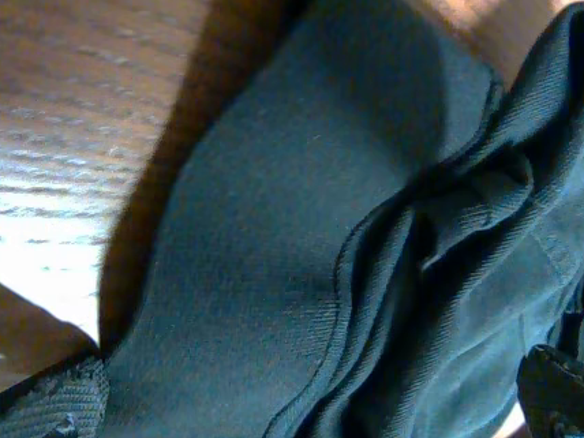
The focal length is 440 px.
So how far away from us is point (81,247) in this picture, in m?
The camera is 0.085 m from point (81,247).
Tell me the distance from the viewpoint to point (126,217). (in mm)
Point (126,217) sits about 87 mm away.
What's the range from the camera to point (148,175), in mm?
I'd say 86 mm.
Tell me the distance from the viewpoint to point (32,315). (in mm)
I'd say 85 mm.
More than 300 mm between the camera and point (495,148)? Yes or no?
No
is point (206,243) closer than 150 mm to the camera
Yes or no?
Yes
